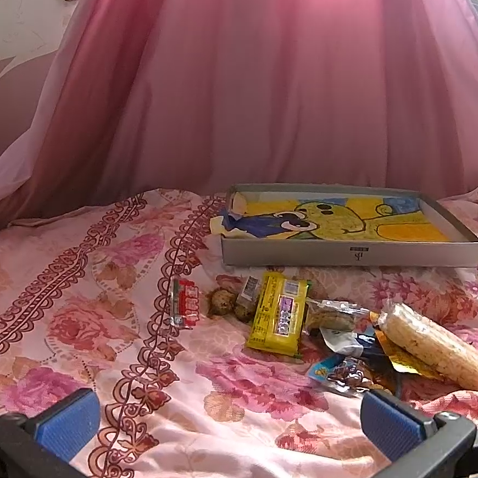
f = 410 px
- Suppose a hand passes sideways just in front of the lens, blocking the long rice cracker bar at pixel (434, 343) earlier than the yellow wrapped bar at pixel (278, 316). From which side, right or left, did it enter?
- Right.
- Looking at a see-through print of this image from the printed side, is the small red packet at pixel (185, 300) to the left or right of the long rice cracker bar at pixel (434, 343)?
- Left.
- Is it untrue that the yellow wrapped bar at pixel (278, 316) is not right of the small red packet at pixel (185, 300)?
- Yes.
